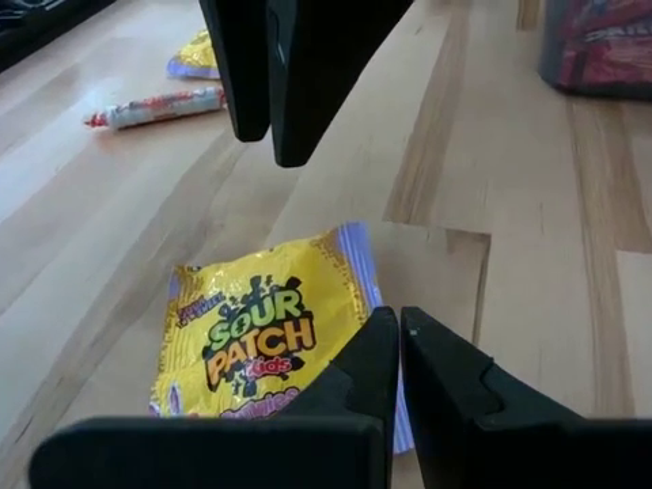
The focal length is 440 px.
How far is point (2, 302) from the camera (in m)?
0.171
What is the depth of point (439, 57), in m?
0.270
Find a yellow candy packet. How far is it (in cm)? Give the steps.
Position in the image: (268, 311)
Opposite edges: (161, 356), (381, 301)
Apparent size = sqrt((381 - 161)^2 + (356 - 301)^2) = 227 px
Physical size ≈ 7.6 cm
Distance from the camera = focal length * physical size / apparent size = 440 * 7.6 / 227 = 14.7 cm
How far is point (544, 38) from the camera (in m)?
0.224
